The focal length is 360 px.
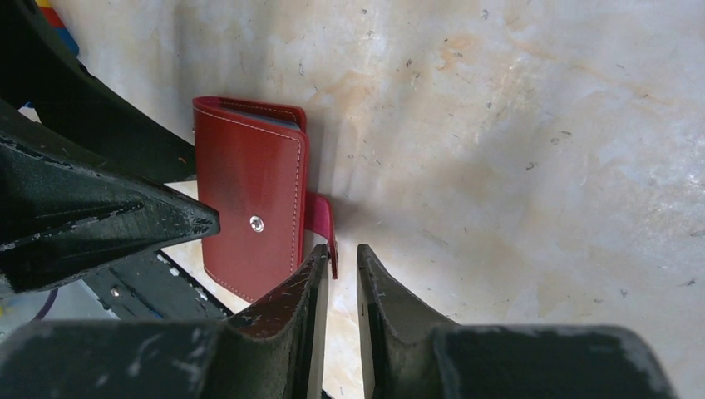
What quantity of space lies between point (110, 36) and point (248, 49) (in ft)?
0.428

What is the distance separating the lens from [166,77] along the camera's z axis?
0.222 m

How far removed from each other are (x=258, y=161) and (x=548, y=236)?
0.417 feet

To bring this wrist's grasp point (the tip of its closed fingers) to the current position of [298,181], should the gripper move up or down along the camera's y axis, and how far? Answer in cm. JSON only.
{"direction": "up", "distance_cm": 3.0}

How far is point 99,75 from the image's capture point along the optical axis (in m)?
0.262

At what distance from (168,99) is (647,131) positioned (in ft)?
0.796

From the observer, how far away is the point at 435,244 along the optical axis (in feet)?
0.520

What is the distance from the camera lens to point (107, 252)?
0.508ft

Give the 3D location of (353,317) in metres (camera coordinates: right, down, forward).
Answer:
(0.001, 0.064, 0.197)

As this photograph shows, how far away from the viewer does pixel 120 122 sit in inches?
7.28

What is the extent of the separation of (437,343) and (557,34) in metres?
0.120

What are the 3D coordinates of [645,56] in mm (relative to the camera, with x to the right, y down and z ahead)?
(87, -43, 105)

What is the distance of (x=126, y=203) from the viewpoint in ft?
0.482

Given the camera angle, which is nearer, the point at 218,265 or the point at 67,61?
the point at 67,61

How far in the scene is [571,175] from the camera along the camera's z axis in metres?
0.124

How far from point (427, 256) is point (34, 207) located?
0.520 feet

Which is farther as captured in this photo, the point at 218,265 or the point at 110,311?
the point at 110,311

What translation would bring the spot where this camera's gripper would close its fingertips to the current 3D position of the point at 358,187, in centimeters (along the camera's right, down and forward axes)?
(0.7, -2.7, 2.2)

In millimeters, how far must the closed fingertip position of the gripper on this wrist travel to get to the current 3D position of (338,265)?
45

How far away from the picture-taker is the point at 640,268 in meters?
0.121

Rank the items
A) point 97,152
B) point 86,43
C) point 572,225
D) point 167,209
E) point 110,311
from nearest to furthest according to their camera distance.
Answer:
1. point 572,225
2. point 167,209
3. point 97,152
4. point 86,43
5. point 110,311

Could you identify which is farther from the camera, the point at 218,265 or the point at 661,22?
the point at 218,265

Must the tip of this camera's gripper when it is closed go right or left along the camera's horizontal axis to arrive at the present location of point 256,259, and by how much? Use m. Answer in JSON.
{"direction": "left", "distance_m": 0.048}

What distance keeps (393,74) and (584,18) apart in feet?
0.218

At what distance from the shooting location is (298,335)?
63 millimetres

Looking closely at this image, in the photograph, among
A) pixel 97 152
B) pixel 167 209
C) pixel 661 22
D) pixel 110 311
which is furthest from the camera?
pixel 110 311

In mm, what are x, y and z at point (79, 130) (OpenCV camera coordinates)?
(-139, -36, 181)
